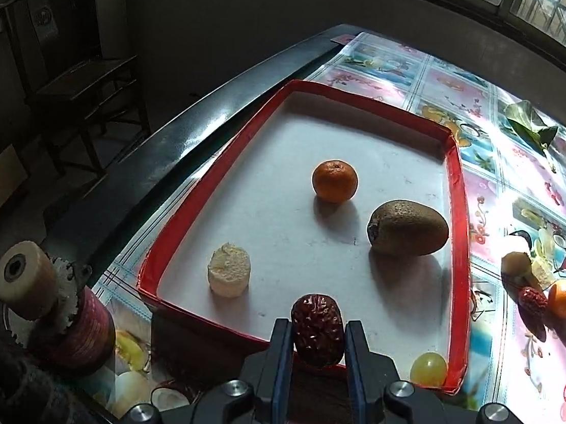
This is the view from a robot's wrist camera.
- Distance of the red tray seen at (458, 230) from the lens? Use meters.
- Somewhere near 0.238 meters.
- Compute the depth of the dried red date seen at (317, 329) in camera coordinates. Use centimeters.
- About 11.3 centimeters.
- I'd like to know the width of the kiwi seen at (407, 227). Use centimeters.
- Roughly 3.9 centimeters.
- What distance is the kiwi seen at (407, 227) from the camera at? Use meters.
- Roughly 0.203 meters.
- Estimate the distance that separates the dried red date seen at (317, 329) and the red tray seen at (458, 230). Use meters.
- roughly 0.175 meters
